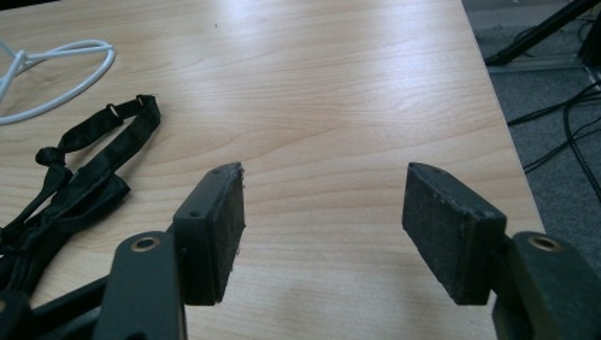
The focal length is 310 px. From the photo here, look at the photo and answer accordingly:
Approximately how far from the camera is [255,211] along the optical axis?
0.508 ft

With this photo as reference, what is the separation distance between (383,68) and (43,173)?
0.244m

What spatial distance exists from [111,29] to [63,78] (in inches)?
4.06

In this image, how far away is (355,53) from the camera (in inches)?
9.01

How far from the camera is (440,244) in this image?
0.081 m

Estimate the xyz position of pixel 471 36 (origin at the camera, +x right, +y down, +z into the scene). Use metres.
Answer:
(0.119, -0.093, 0.213)

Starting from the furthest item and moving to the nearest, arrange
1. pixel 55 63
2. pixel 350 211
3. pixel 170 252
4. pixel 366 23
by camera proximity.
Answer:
pixel 55 63, pixel 366 23, pixel 350 211, pixel 170 252

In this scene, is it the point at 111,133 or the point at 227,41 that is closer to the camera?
the point at 111,133

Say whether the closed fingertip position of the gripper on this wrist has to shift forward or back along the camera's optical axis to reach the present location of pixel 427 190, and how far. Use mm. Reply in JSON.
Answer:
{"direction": "back", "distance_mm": 26}

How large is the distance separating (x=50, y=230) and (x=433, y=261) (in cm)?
17.9

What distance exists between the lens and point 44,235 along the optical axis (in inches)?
6.09

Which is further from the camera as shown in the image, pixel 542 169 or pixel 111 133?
pixel 542 169

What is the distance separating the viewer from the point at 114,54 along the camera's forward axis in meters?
0.312

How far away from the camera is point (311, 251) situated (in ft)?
0.446

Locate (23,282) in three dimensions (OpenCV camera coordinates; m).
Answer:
(-0.131, 0.054, 0.145)

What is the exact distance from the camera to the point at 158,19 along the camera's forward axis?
0.360 m

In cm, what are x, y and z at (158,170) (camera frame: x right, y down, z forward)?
(-8.7, 0.1, 18.9)

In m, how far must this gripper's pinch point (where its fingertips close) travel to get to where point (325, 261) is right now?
0.038

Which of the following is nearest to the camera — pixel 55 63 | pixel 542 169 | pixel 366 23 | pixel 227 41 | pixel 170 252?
pixel 170 252

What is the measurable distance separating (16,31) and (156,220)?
1.620 feet

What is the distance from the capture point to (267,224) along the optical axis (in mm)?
149

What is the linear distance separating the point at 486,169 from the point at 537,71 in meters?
1.344

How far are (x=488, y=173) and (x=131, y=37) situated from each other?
0.370m

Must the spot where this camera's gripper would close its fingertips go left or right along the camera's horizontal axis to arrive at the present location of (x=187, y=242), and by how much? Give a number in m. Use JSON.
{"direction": "left", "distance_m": 0.034}

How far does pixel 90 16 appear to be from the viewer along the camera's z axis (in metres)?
0.424

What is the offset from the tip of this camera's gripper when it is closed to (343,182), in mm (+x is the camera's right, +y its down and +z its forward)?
(13, 0, 44)
